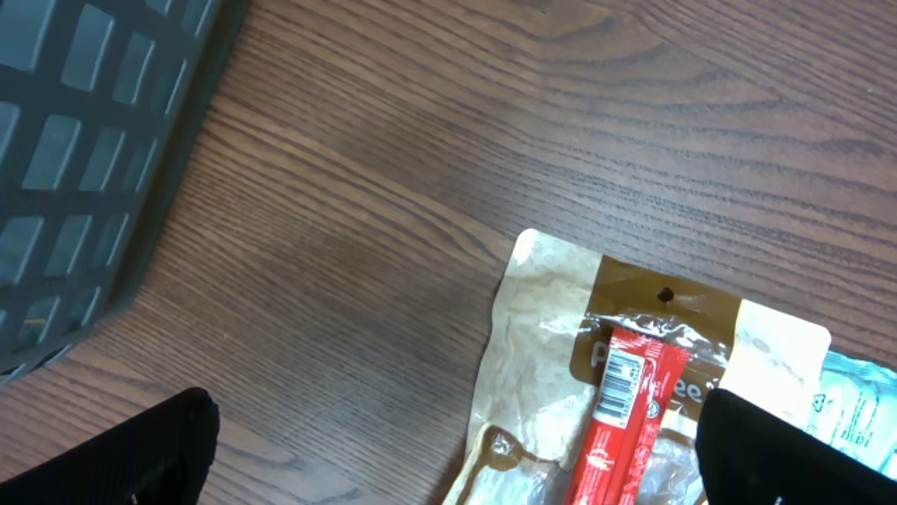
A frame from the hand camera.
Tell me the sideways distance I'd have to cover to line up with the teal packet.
right: 19.5 centimetres
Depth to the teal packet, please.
21.6 centimetres
